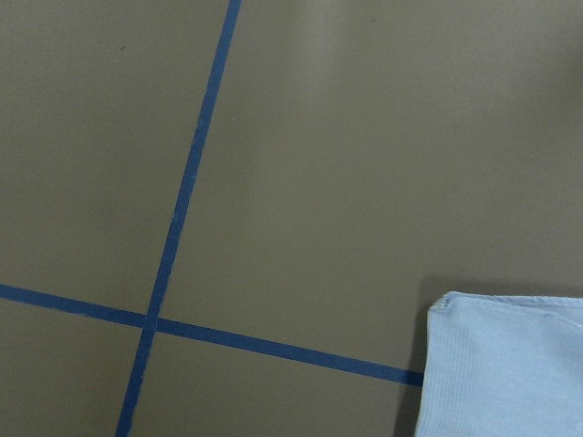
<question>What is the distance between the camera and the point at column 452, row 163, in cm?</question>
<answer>The camera is 35.4cm from the point at column 452, row 163.</answer>
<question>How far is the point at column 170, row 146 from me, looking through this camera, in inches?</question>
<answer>The point at column 170, row 146 sits about 13.7in away.</answer>
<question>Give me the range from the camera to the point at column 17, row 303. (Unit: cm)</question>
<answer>The camera is 32.3cm from the point at column 17, row 303.</answer>
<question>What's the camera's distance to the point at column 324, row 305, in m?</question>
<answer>Around 0.331m.</answer>
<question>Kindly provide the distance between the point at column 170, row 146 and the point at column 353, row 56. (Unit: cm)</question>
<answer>About 16.8cm apart.</answer>
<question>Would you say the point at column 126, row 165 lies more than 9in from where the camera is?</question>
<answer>yep</answer>
